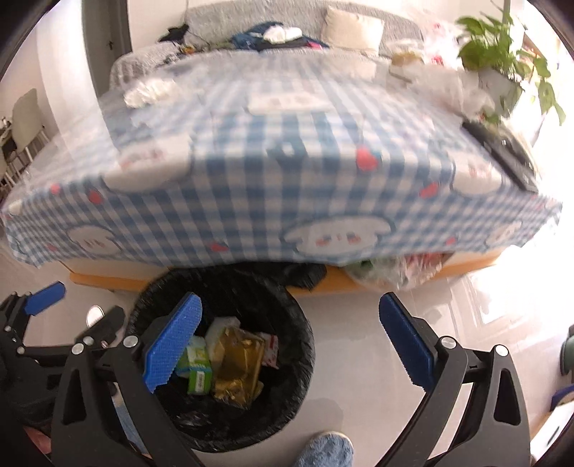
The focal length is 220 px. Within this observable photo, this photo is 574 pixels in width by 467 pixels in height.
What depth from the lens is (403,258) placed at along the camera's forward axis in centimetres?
35.1

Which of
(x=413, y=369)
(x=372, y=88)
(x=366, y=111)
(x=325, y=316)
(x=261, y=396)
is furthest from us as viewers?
(x=325, y=316)

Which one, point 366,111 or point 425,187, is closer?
point 425,187

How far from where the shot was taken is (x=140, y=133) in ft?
0.61

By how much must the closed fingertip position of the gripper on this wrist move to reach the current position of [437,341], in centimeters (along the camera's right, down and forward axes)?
(5.4, 0.5, -6.5)

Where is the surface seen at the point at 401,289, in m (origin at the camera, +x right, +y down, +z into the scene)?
(0.214, 0.109, 0.388)

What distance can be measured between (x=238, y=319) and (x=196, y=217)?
11.22 inches

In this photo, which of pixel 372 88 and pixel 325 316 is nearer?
pixel 372 88

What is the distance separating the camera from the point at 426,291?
1.907 ft

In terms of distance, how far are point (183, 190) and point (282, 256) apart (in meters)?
0.14

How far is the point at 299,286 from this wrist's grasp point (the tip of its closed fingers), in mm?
276

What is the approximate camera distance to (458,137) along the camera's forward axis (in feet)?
0.73

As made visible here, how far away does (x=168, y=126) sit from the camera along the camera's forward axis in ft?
0.62

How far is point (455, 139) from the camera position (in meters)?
0.21

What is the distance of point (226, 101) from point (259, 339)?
0.40 m

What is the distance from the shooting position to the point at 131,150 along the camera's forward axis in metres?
0.17

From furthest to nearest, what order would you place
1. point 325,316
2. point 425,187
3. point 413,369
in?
point 325,316 > point 425,187 > point 413,369

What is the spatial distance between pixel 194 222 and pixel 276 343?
0.30m

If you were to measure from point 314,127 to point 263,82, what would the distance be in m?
0.18

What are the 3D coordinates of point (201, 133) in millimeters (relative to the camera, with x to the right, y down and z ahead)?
(-84, -92, 176)

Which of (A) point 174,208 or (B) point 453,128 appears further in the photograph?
(B) point 453,128

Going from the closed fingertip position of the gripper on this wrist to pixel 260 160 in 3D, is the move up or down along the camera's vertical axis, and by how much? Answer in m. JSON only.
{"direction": "up", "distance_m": 0.092}

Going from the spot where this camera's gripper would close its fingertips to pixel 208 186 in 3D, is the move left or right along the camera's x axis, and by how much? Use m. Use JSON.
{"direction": "left", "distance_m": 0.072}

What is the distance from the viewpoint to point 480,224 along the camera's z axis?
0.24 meters

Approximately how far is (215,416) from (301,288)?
0.28m

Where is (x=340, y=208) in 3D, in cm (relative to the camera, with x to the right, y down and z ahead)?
(4.5, -2.4, 20.5)

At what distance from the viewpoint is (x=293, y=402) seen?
0.21 m
